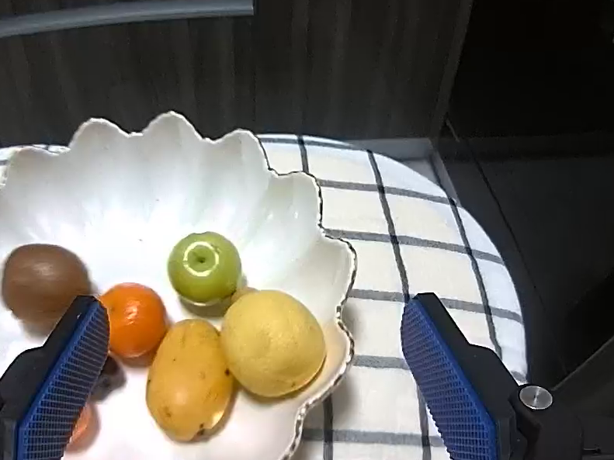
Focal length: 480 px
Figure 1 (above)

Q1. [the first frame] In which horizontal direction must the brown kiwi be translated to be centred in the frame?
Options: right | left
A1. right

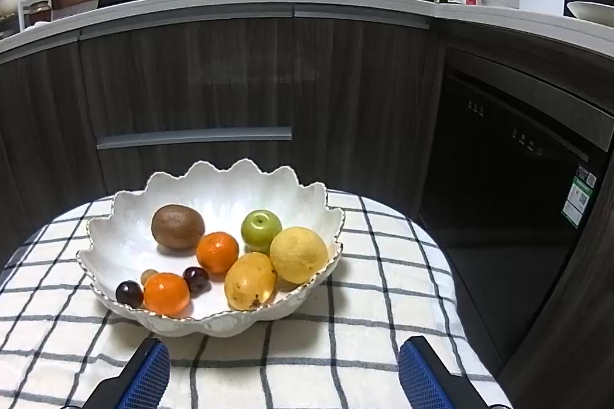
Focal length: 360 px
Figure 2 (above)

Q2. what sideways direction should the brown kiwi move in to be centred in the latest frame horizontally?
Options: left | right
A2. right

